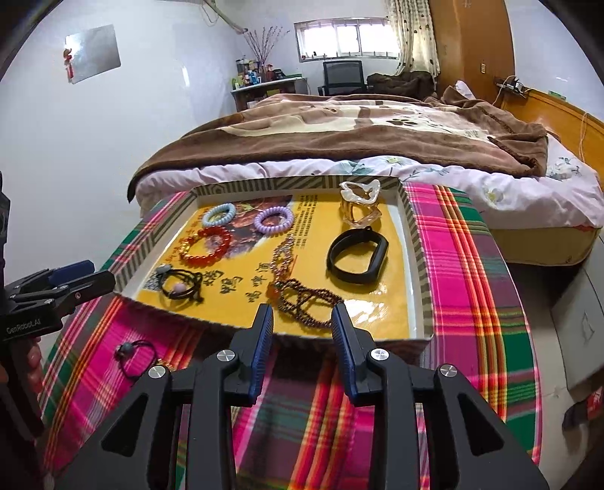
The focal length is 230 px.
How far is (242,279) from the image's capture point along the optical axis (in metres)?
0.231

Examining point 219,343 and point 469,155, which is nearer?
point 219,343

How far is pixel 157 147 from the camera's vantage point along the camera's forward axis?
1.316 metres

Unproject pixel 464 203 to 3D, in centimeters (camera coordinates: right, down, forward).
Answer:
(24.6, -7.5, 28.0)

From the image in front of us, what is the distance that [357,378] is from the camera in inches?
2.73

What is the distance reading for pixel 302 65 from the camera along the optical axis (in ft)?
6.599

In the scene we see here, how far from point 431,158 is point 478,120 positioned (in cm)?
97.2

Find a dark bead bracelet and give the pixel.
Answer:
(306,301)

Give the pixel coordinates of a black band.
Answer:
(357, 256)

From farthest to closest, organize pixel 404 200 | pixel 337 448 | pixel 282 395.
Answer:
1. pixel 404 200
2. pixel 282 395
3. pixel 337 448

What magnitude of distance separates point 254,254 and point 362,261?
0.386 feet

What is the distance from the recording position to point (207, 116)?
176.2cm

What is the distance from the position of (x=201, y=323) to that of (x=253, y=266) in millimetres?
90

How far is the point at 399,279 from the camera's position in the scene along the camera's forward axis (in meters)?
0.205

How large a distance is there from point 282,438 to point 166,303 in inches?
7.21

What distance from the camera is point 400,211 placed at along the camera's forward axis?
0.271 meters

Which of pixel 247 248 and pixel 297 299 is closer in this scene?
pixel 297 299

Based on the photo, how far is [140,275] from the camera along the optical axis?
25.5 cm

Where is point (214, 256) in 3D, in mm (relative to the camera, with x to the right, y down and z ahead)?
(-99, 4, 256)
